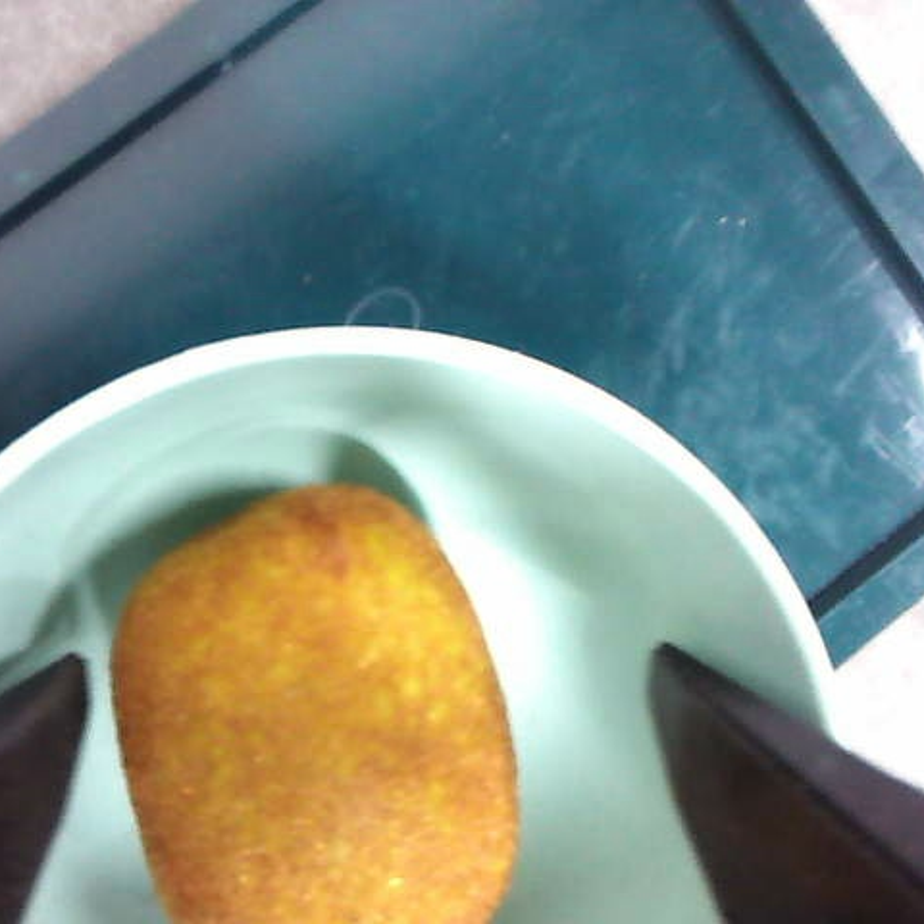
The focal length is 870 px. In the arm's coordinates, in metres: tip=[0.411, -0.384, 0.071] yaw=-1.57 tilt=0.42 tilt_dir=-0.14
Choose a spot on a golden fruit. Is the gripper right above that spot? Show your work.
Golden fruit: at (316, 707)
Where the gripper would land: (379, 673)
Error right in the picture ≈ -0.008 m
Error up in the picture ≈ -0.002 m
Picture right, in the arm's axes = (cos(yaw), sin(yaw)) = (cos(-1.57), sin(-1.57)) = (0.001, -1.000)
Picture up, in the arm's axes = (-sin(yaw), cos(yaw)) = (1.000, 0.001)
Move = error right × picture right + error up × picture up = -0.008 × (0.001, -1.000) + (-0.002) × (1.000, 0.001) = (-0.002, 0.008) m
New position = tip + move = (0.411, -0.384) + (-0.002, 0.008) = (0.409, -0.376) m
Distance to move = √((-0.002)² + 0.008²) = 0.008 m
Lined up (within 0.02 m)? 0.008 < 0.02, so yes
